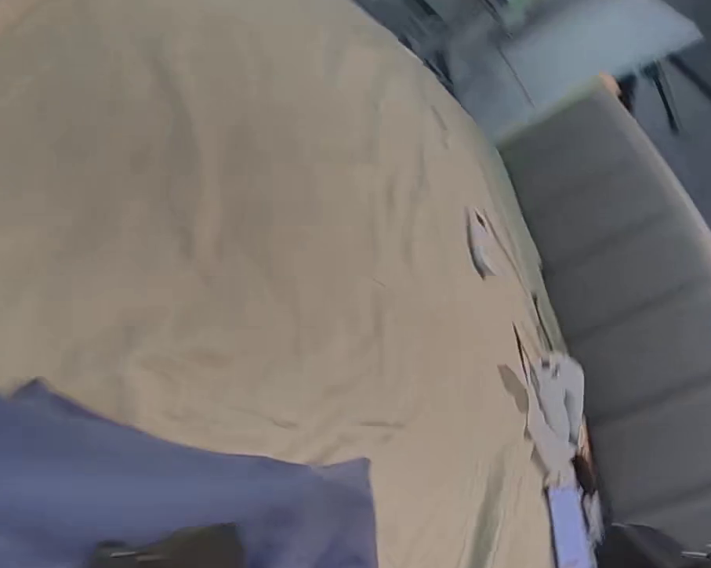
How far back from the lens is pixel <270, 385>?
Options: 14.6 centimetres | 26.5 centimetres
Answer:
26.5 centimetres
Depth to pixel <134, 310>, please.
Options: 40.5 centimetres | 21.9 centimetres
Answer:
21.9 centimetres
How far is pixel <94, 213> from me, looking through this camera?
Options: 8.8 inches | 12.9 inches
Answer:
8.8 inches
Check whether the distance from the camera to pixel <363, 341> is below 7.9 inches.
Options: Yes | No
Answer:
No
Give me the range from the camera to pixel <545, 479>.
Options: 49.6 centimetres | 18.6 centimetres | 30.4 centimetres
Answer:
49.6 centimetres
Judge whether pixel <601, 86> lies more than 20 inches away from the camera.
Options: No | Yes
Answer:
Yes
